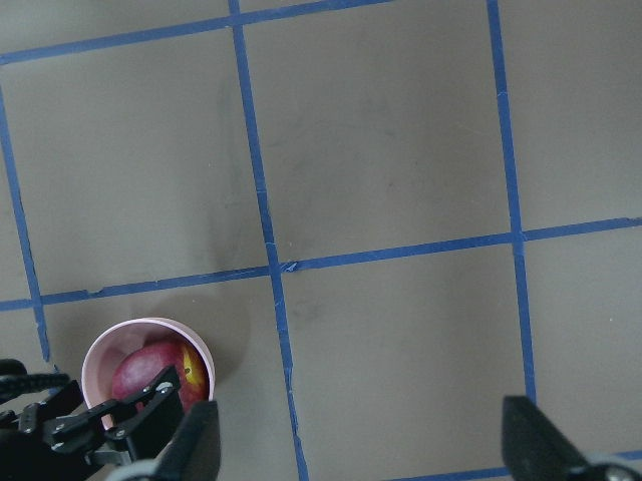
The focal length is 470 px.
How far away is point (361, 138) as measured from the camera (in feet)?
1.450

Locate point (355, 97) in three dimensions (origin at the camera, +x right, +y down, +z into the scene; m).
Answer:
(0.031, -0.136, 0.438)

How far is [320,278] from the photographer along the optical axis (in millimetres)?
458

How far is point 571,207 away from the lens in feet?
1.452

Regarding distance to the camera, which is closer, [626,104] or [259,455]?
[626,104]

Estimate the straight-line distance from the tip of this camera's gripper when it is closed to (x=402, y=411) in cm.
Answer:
33.7

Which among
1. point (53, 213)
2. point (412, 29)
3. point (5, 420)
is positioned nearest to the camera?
point (5, 420)

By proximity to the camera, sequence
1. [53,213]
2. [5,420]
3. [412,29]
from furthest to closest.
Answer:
[53,213] → [412,29] → [5,420]

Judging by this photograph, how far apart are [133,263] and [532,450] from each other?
41.8cm

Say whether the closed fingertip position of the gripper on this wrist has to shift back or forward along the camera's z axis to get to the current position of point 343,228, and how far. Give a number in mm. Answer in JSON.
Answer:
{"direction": "forward", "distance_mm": 292}

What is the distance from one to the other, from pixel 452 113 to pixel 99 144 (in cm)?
33.9

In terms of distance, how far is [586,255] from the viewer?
0.447 meters

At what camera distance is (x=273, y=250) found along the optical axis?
17.97 inches

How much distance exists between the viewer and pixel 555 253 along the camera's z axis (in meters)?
0.448

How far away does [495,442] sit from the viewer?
47.1 centimetres

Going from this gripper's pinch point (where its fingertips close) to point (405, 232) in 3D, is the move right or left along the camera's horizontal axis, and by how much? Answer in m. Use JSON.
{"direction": "right", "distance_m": 0.068}

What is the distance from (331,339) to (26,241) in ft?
1.050

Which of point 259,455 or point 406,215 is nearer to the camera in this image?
point 406,215

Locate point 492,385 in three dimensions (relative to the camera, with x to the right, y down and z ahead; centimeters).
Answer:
(16.9, 14.3, 46.4)

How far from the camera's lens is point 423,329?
46.0cm

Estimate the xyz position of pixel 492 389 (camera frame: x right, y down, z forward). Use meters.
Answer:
(0.169, 0.147, 0.465)

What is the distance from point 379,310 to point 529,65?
0.881ft

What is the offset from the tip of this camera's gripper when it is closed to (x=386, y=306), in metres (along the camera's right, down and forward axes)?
(0.051, 0.005, 0.298)

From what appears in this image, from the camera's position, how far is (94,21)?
0.438 m

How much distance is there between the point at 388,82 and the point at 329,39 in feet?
0.223

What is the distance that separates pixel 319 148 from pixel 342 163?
0.026 metres
